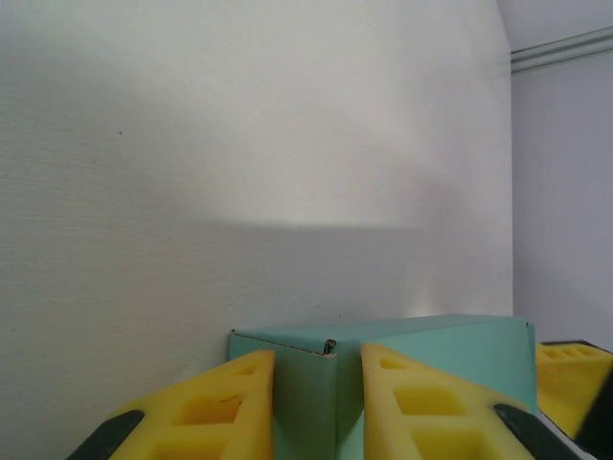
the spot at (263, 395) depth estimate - 7.1 cm
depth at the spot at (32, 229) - 7.4 cm
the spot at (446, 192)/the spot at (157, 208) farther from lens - the spot at (446, 192)
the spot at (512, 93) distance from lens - 67.4 cm
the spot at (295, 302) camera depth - 14.8 cm
